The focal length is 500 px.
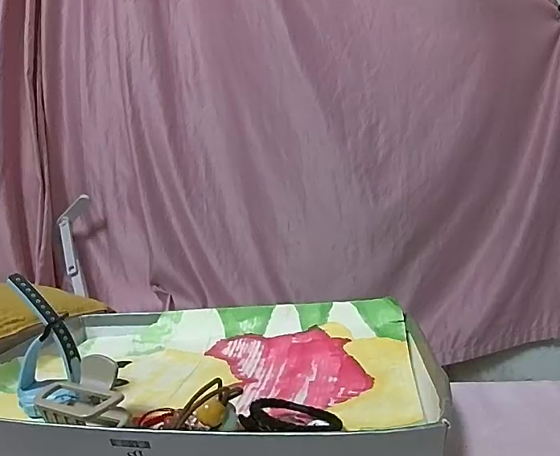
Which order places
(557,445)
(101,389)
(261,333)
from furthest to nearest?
(261,333), (101,389), (557,445)

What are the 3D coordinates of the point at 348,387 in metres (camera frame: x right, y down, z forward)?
(0.052, 0.118, 0.352)

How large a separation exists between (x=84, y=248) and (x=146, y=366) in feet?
3.986

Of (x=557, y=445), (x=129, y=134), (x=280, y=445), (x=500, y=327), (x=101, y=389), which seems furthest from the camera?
(x=129, y=134)

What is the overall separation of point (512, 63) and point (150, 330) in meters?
1.226

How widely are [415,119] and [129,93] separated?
833 millimetres

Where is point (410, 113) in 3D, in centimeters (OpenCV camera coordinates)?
(34.4, -31.9, 128.1)

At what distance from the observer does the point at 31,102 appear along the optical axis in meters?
1.457

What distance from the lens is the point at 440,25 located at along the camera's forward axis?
1246 millimetres

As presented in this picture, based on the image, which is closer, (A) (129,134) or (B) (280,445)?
(B) (280,445)

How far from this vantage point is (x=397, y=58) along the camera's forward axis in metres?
1.274

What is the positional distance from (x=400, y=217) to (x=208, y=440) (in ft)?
3.791

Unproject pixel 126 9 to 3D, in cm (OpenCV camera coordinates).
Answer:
(-47.1, -70.9, 140.3)

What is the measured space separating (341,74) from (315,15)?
7.57 inches

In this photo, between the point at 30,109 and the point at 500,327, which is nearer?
the point at 500,327

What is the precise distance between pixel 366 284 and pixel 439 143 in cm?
44.3

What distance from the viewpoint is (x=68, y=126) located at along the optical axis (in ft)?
4.966

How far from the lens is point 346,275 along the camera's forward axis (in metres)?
1.362

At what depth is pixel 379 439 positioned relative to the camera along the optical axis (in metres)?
0.214

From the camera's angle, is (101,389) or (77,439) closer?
(77,439)

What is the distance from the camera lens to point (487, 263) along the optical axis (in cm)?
129.5

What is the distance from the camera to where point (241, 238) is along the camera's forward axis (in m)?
1.430

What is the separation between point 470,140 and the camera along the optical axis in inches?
49.76
